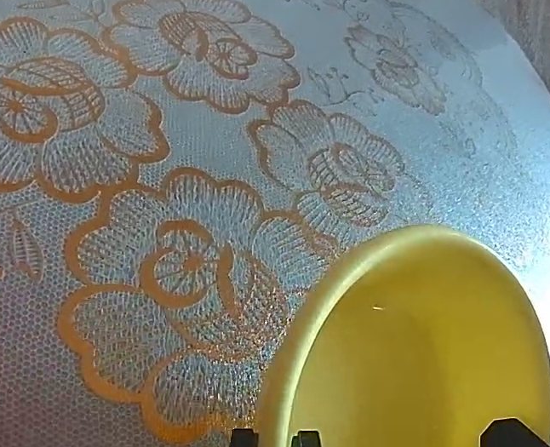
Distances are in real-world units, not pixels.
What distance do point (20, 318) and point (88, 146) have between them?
80 millimetres

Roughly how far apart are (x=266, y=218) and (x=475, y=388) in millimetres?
111

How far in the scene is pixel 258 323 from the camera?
19.4cm

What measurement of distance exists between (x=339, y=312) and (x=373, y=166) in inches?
5.55

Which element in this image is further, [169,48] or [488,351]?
[169,48]

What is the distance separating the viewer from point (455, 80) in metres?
0.435

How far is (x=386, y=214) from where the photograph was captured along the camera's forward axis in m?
0.271

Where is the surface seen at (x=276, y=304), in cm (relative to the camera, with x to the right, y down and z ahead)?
(0.1, 3.2, 20.3)

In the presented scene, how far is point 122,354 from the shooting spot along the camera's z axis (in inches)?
6.33

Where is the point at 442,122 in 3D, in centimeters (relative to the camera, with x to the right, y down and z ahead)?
(12.3, -7.8, 37.0)

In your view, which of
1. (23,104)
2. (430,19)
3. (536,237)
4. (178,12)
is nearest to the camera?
(23,104)

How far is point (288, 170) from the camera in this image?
0.824ft

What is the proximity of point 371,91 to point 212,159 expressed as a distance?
0.155 m

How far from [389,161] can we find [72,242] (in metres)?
0.192

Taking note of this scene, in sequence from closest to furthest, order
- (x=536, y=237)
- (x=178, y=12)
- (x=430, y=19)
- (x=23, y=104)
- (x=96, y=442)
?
(x=96, y=442) → (x=23, y=104) → (x=178, y=12) → (x=536, y=237) → (x=430, y=19)

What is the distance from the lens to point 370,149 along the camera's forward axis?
298 millimetres

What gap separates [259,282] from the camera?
0.205 m

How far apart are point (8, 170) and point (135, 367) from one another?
8.8 centimetres

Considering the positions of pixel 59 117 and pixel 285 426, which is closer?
pixel 285 426

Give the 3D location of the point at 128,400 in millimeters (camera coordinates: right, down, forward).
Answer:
(-46, 55, 153)

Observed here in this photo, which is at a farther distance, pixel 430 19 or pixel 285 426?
pixel 430 19

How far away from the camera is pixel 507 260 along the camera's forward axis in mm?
313

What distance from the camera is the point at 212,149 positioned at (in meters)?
0.235
